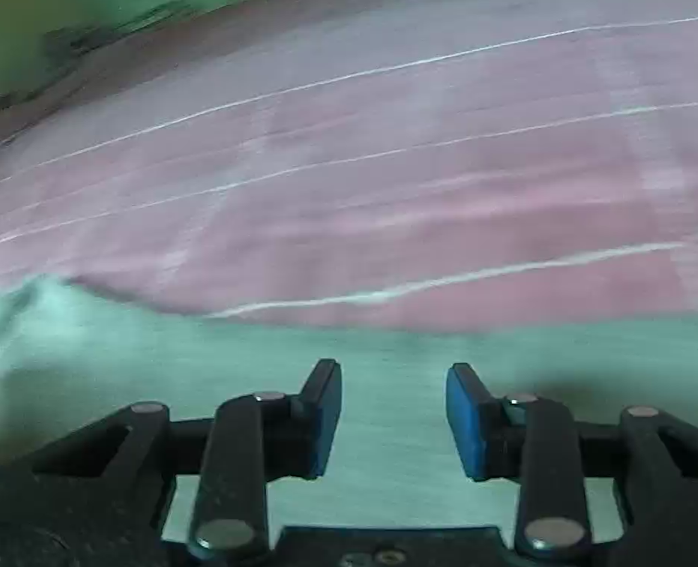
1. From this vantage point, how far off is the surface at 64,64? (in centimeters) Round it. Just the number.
118
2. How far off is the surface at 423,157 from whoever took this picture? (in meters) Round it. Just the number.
0.32
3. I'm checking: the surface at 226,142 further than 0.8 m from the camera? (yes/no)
no
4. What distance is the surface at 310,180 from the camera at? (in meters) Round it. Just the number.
0.34
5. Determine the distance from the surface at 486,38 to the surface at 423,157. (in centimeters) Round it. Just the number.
20
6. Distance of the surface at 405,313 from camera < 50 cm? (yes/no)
yes
